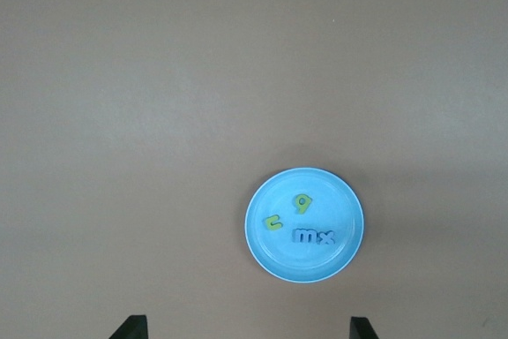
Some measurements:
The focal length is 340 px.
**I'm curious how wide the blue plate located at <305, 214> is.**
19.9 centimeters, roughly.

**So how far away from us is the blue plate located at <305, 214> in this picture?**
Approximately 59.4 centimeters.

